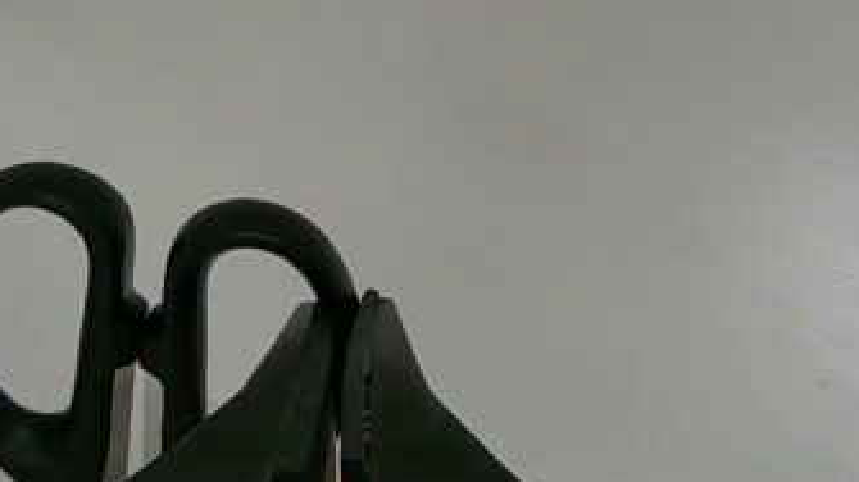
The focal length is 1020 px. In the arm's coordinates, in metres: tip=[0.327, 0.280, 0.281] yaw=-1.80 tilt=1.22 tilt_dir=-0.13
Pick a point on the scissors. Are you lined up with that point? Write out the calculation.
Scissors: pixel (65, 455)
Spot straight below the gripper: (563, 453)
Error right in the image ≈ -0.048 m
Error up in the image ≈ -0.017 m
Image right, in the arm's axes = (cos(yaw), sin(yaw)) = (cos(-1.80), sin(-1.80)) = (-0.227, -0.974)
Image up, in the arm's axes = (-sin(yaw), cos(yaw)) = (0.974, -0.227)
Move = error right × image right + error up × image up = -0.048 × (-0.227, -0.974) + (-0.017) × (0.974, -0.227) = (-0.006, 0.051) m
Goal = tip + move = (0.327, 0.280) + (-0.006, 0.051) = (0.321, 0.331) m
Length of the move = √((-0.006)² + 0.051²) = 0.051 m
Lined up (within 0.02 m)? 0.051 ≥ 0.02, so no
